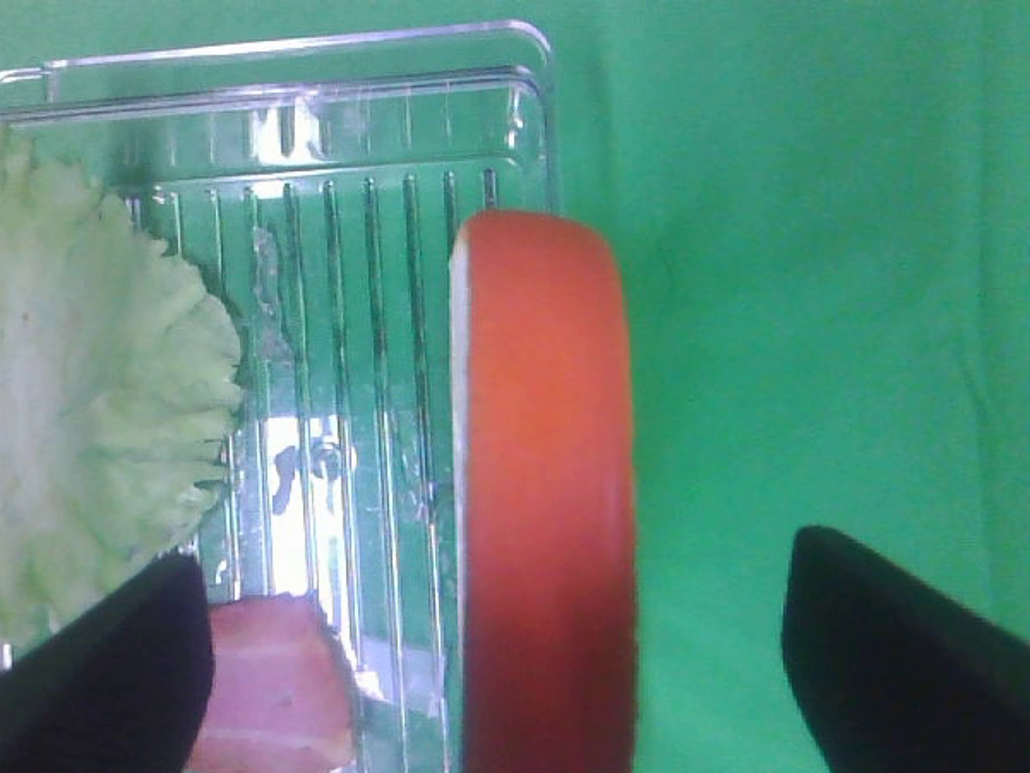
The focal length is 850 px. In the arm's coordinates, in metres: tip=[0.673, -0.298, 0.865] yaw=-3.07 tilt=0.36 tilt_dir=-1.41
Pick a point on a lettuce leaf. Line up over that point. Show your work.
Lettuce leaf: at (53, 360)
Going straight down, the gripper lands at: (486, 495)
Gap right in the picture: about -0.103 m
Gap up in the picture: about 0.035 m
Picture right, in the arm's axes = (cos(yaw), sin(yaw)) = (cos(-3.07), sin(-3.07)) = (-0.997, -0.072)
Picture up, in the arm's axes = (-sin(yaw), cos(yaw)) = (0.072, -0.997)
Move = gap right * picture right + gap up * picture up = -0.103 * (-0.997, -0.072) + 0.035 * (0.072, -0.997) = (0.105, -0.027) m
New position = tip + move = (0.673, -0.298) + (0.105, -0.027) = (0.778, -0.325) m
Distance to move = sqrt(0.105^2 + (-0.027)^2) = 0.108 m
Lined up before the move (within 0.02 m)? 0.108 >= 0.02, so no
